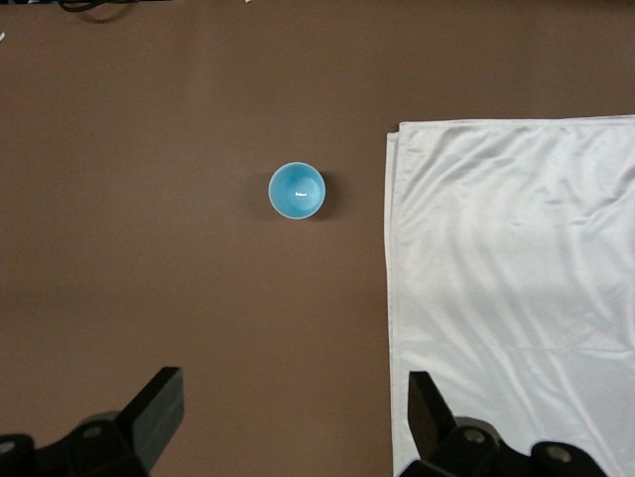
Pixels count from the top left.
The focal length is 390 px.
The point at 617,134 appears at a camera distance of 0.56 meters.
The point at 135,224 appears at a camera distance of 0.63 meters.
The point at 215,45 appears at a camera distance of 0.60 meters.
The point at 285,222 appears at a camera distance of 0.61 meters.
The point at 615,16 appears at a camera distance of 0.55 meters.
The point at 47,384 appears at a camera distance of 0.66 meters.
